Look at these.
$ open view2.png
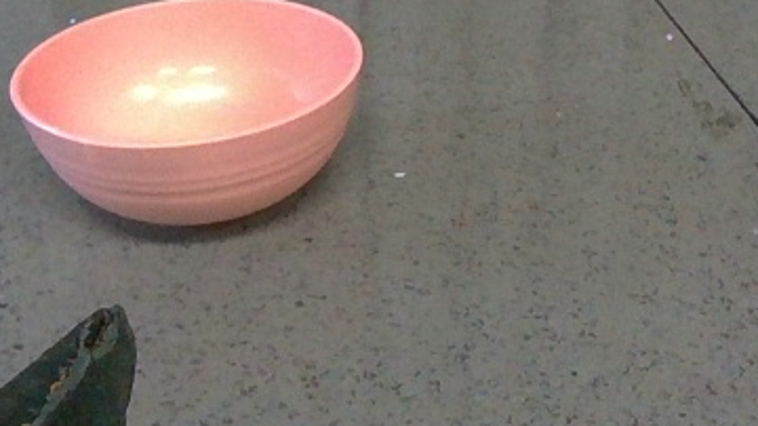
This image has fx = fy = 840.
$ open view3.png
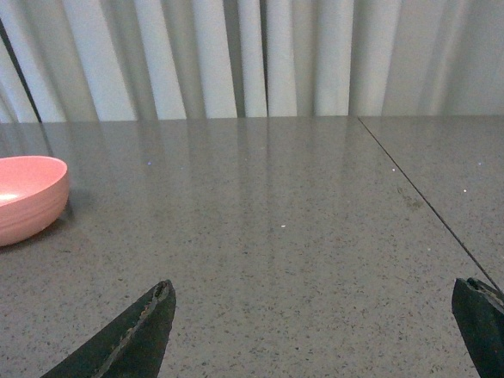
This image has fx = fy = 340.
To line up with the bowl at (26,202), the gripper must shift left.
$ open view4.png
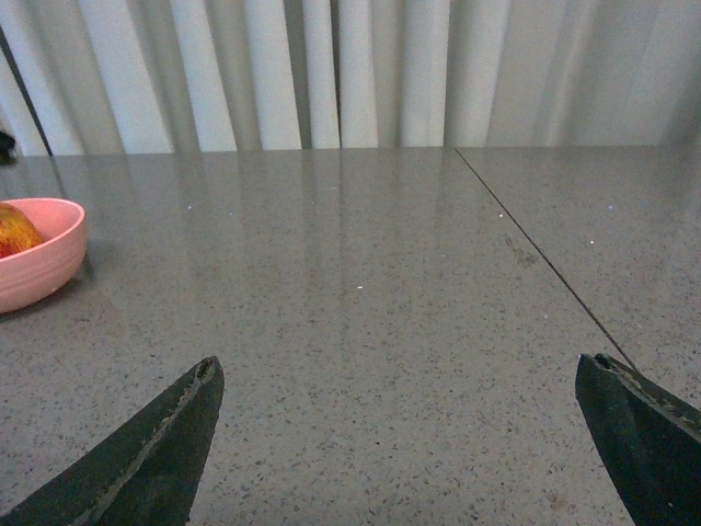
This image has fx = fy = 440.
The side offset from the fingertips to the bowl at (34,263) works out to 9 inches to the left.
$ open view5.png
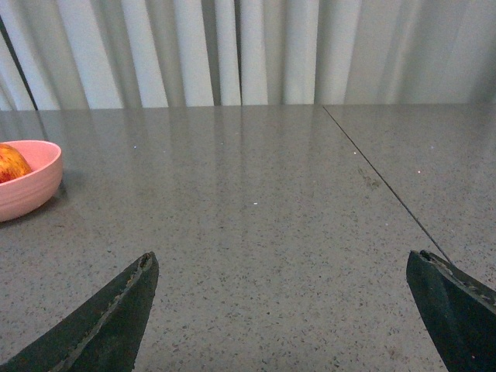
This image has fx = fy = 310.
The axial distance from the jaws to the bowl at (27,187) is 7 inches.
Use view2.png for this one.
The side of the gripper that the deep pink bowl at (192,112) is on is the left.
